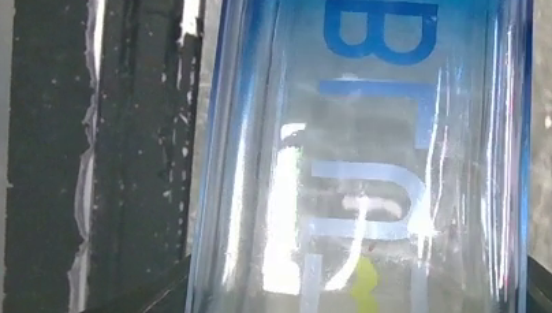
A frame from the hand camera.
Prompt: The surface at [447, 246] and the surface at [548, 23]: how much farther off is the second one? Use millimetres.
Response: 312 millimetres

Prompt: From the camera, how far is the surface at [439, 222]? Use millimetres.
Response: 101 millimetres

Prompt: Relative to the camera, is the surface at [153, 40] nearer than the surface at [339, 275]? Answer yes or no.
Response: no

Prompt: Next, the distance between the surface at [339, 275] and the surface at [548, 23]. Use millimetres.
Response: 382 millimetres

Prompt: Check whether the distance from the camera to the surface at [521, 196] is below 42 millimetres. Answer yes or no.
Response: no

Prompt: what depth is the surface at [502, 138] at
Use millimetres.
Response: 102 millimetres

